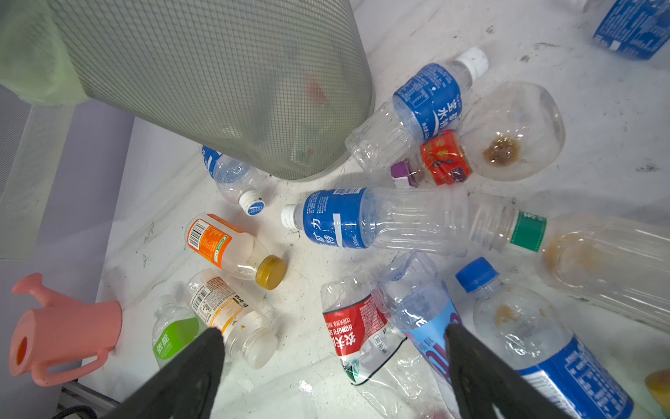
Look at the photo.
[INFO] less depth (the spot at (173, 34) vs the spot at (110, 96)): the spot at (173, 34)
[INFO] straight-line distance the spot at (262, 94) to the spot at (224, 259): 8.6 inches
[INFO] camera distance the spot at (224, 259) minus the spot at (262, 94): 5.0 inches
[INFO] distance from camera to the spot at (178, 86): 6.1 inches
[INFO] the spot at (402, 146) observed depth: 10.0 inches
